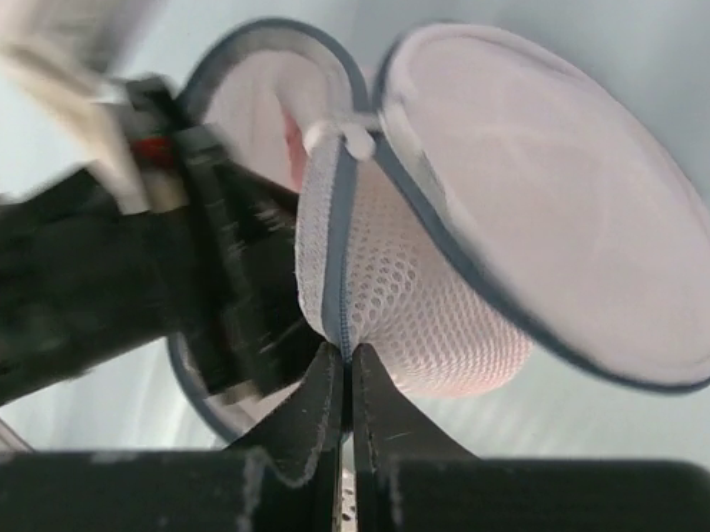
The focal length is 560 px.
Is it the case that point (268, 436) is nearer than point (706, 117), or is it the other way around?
point (268, 436)

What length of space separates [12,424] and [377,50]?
20.33 inches

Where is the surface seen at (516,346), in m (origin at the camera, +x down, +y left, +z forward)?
(0.026, -0.052, 0.181)

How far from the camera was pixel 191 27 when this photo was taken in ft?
1.252

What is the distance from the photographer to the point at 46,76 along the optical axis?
0.159 metres

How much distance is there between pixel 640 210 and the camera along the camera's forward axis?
0.236m

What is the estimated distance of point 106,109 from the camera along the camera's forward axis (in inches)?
6.82

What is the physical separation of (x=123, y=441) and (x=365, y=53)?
1.222 feet

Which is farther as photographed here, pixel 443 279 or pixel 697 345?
pixel 697 345

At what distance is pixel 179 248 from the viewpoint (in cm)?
17.7

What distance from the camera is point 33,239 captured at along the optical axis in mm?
181

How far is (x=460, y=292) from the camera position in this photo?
16.6 centimetres

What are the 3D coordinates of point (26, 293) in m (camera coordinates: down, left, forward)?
(0.009, 0.104, 0.177)

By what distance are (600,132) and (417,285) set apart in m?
0.136

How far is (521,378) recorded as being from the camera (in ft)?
1.013

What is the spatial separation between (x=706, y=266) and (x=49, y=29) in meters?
0.257

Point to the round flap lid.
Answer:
[563,213]

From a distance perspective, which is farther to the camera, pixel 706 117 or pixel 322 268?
pixel 706 117
